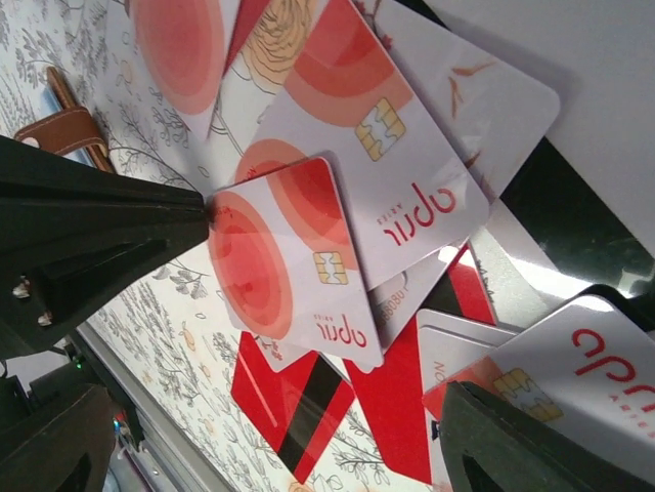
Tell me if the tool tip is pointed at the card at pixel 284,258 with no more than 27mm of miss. yes
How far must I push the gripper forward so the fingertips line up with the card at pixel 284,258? The card at pixel 284,258: 4.9cm.
